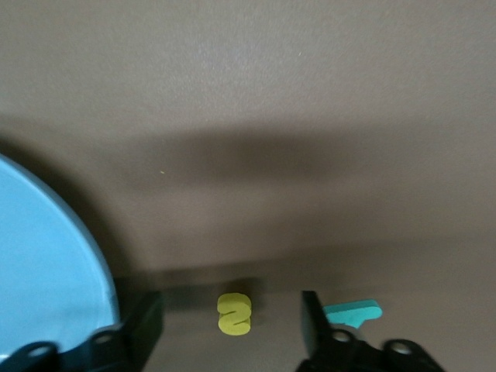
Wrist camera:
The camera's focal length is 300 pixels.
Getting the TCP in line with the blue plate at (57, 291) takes 4 inches to the left and 0 inches up.
